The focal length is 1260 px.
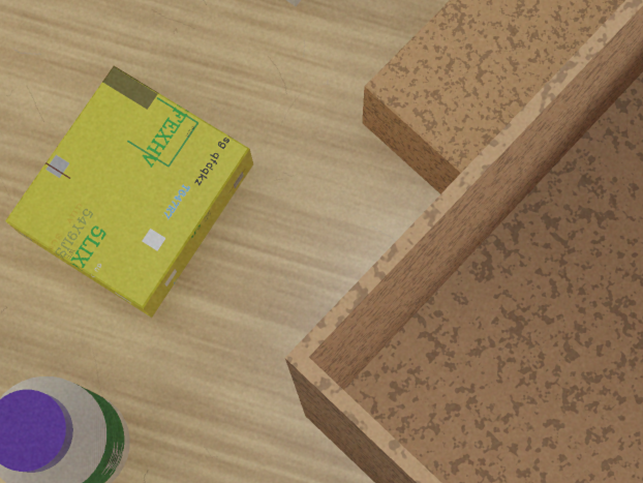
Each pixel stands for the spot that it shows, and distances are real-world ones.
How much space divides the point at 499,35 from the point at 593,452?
0.186m

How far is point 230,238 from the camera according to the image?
576mm

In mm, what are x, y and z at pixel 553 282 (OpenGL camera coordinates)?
(104, -19, -566)

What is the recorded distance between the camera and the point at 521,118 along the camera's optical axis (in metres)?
0.356

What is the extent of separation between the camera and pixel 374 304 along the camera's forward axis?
0.383 m

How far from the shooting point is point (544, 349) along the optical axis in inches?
22.05

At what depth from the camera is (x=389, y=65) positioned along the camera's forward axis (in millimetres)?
535

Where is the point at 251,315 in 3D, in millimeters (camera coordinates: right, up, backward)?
(-31, -34, -568)

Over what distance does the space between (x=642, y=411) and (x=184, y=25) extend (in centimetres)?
27.5

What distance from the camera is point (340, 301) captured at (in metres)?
0.346

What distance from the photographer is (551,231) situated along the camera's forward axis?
571mm

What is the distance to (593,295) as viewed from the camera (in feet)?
1.853

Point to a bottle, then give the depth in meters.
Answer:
[56, 439], 0.462 meters

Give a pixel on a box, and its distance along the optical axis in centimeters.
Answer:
(498, 48), 53.6 centimeters

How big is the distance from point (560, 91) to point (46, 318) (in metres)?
0.296

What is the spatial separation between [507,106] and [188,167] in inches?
5.53
